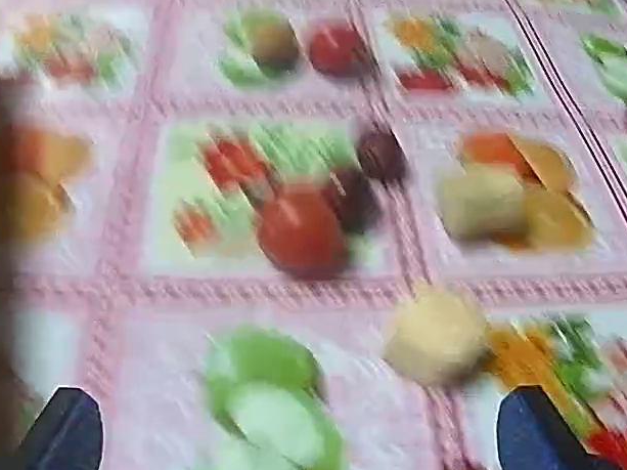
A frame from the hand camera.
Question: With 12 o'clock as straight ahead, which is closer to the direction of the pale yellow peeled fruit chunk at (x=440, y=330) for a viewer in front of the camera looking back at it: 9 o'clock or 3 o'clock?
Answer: 9 o'clock

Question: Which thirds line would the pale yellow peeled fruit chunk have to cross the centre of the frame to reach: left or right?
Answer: left

